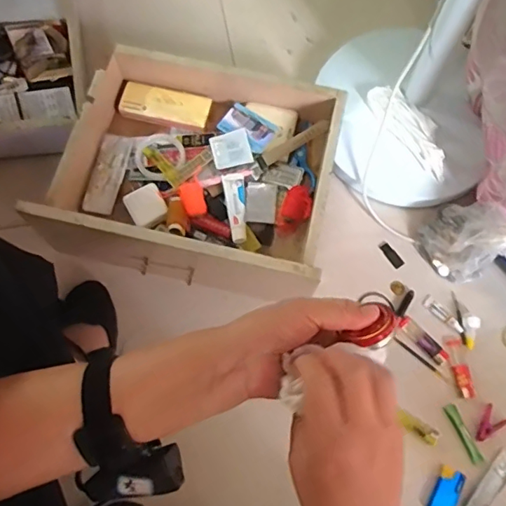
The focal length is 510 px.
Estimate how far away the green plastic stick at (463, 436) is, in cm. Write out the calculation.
Edge pixels: (447, 404), (479, 463)
Real span ≈ 9.5 cm
Apparent span = √((479 - 447)² + (463 - 404)²) = 67 px
Depth = focal length · real span / apparent span = 510 · 9.5 / 67 = 72.3 cm
